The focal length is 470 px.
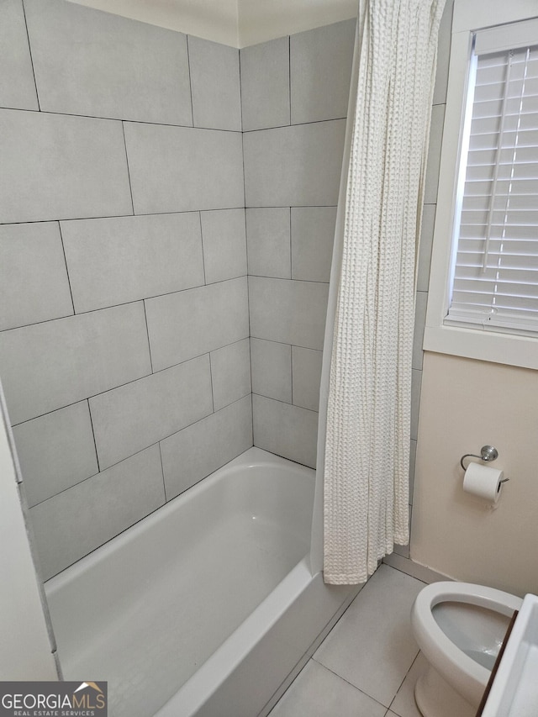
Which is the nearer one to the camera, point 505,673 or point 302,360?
point 505,673

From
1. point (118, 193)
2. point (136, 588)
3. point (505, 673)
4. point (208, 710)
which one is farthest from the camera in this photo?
point (136, 588)

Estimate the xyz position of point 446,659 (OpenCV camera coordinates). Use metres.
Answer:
(0.51, 0.87, 1.36)

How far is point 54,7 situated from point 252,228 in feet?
3.24

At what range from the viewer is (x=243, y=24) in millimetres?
1782

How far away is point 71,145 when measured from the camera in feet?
4.50

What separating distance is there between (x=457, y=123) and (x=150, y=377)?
1.33 meters

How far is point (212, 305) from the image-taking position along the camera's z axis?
1.96 metres

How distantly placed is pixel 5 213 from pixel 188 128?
29.6 inches

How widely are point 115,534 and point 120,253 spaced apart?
1038mm

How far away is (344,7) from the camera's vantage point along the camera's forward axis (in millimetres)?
1551

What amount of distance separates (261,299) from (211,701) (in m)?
1.45

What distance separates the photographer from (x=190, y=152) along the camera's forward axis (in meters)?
1.73

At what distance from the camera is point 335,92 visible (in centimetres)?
164

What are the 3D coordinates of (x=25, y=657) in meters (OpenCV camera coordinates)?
(-0.40, 0.50, 0.78)

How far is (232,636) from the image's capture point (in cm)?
139

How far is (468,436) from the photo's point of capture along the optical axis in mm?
1689

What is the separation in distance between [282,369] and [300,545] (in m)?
0.79

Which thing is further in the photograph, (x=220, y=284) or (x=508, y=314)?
(x=220, y=284)

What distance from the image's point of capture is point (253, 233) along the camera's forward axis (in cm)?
203

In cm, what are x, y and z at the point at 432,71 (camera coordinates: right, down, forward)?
(48, -84, 138)

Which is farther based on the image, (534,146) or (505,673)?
(534,146)

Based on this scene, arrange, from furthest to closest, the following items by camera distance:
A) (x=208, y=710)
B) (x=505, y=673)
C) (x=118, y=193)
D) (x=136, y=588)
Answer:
1. (x=136, y=588)
2. (x=118, y=193)
3. (x=208, y=710)
4. (x=505, y=673)
